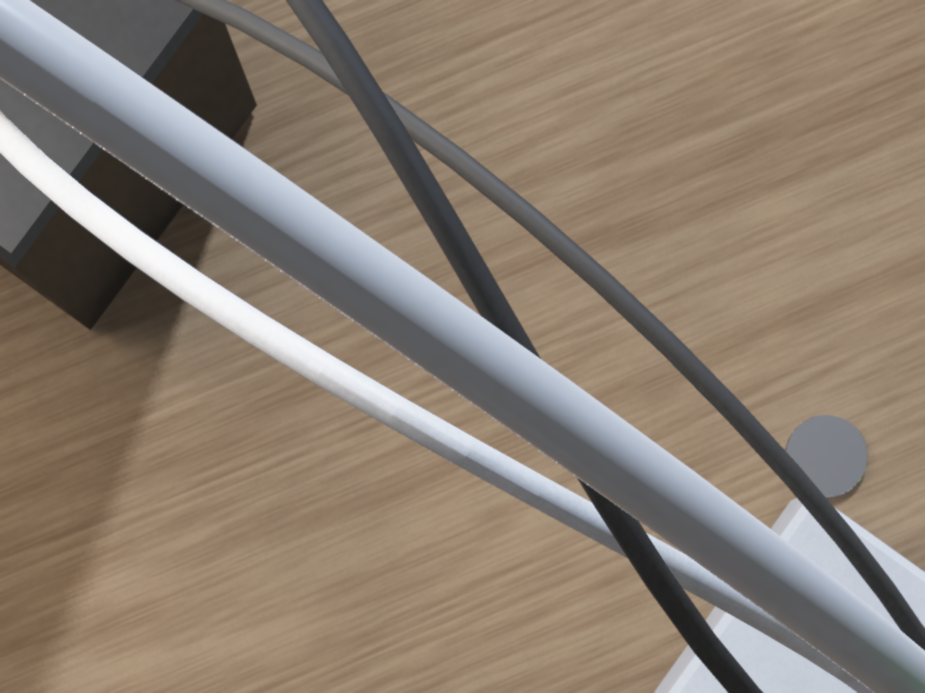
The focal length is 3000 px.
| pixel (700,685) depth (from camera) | 0.680m |
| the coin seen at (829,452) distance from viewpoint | 0.732m |
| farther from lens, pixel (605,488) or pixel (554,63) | pixel (554,63) |
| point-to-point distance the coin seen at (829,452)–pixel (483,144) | 0.114m |
